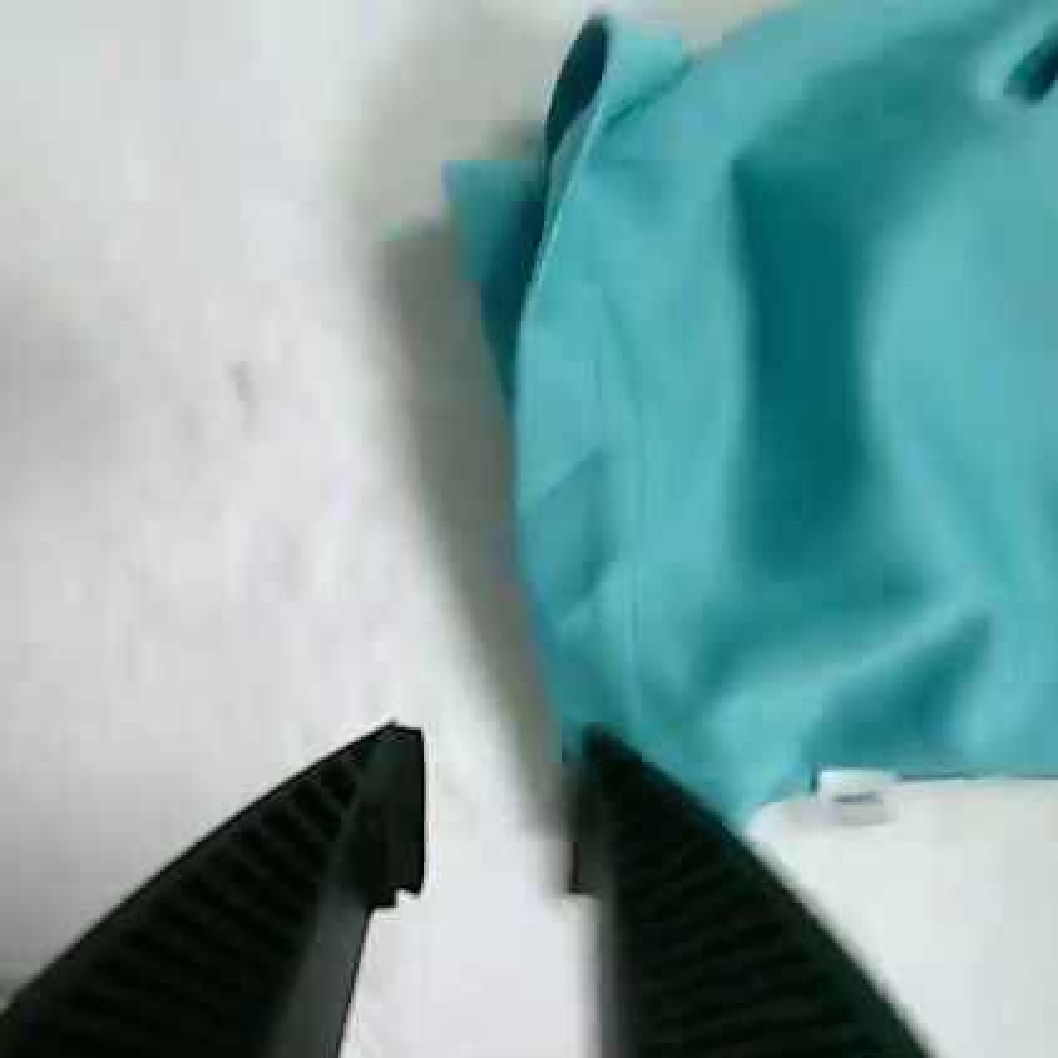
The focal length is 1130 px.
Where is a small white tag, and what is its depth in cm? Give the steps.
Pixel: (851, 796)
Edge pixels: (818, 797), (886, 797)
Apparent size = 886 − 818 = 68 px
Actual size ≈ 1.4 cm
Depth = focal length × actual size / apparent size = 1130 × 1.4 / 68 = 23.3 cm
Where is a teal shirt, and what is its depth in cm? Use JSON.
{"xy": [886, 299], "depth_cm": 19.4}
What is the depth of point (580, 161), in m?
0.179
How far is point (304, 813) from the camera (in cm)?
11.7
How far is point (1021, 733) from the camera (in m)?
0.217
